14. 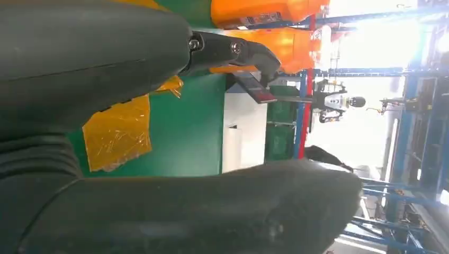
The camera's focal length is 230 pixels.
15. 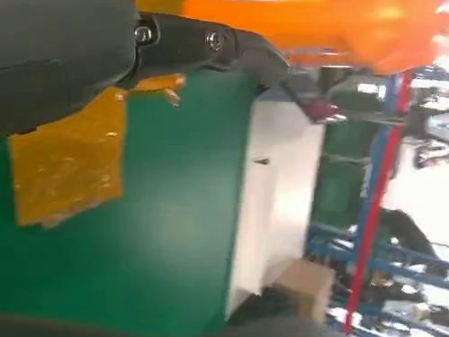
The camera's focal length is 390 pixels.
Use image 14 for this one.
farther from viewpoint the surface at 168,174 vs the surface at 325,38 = surface at 168,174
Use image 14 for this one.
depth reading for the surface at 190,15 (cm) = 48.8
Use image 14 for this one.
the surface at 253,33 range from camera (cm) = 39.7
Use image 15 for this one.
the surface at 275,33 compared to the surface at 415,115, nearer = surface at 275,33
